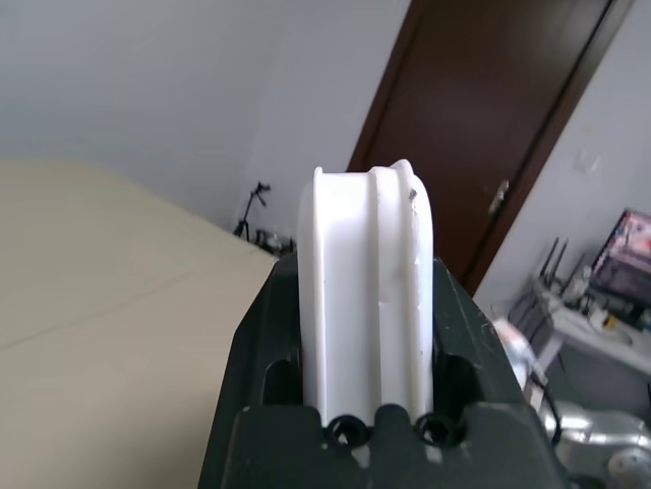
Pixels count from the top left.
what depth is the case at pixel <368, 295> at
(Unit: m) 0.084 m
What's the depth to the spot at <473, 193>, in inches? 92.4 in
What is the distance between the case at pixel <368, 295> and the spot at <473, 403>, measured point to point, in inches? 1.1 in
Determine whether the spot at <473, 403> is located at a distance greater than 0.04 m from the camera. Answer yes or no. yes
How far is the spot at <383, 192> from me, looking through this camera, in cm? 8.6 cm
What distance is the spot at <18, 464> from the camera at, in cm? 30.3 cm
